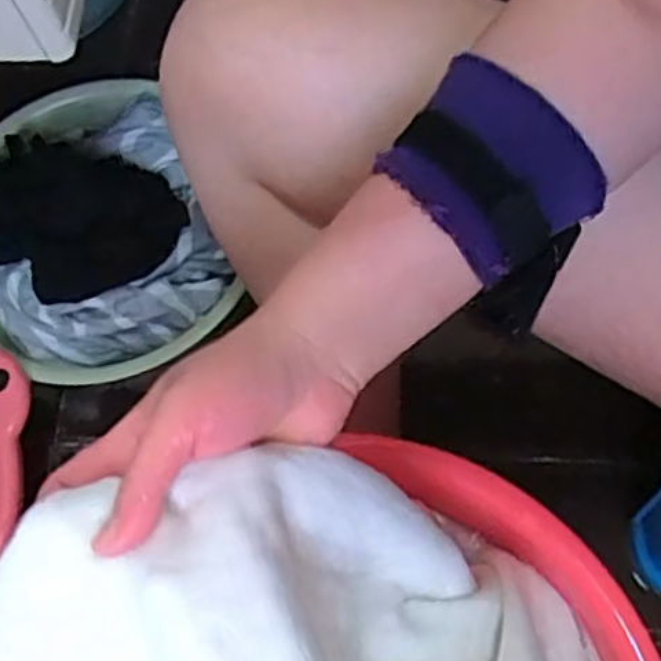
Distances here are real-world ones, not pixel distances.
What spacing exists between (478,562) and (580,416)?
1.100ft

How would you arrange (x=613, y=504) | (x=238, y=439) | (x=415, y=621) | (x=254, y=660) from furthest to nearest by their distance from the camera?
(x=613, y=504), (x=415, y=621), (x=238, y=439), (x=254, y=660)

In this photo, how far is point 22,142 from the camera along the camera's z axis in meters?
0.794

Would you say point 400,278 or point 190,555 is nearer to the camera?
point 190,555

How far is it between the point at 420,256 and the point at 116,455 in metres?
0.151

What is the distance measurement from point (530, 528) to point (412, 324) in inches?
6.76

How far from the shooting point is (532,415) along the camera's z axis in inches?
30.80

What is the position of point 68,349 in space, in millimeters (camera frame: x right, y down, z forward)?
(-229, 16, 741)

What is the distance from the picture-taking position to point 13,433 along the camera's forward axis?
70.2 centimetres

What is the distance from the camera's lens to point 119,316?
722 mm

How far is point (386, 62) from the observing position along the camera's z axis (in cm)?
42.7

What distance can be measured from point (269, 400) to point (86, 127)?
58.6cm

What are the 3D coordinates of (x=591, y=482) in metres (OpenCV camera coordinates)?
(0.251, 0.147, 0.783)

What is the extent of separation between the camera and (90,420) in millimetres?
828

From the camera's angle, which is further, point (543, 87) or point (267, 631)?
point (543, 87)

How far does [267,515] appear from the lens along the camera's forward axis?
0.320m

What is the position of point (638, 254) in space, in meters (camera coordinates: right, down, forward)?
(0.179, -0.044, 0.469)

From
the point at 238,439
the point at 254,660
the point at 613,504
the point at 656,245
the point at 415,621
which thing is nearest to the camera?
the point at 254,660

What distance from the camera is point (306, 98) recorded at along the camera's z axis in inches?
16.80

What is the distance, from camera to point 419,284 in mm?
352

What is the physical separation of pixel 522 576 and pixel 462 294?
19.8cm

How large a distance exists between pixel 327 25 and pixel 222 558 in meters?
0.271

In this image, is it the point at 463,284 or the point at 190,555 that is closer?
the point at 190,555
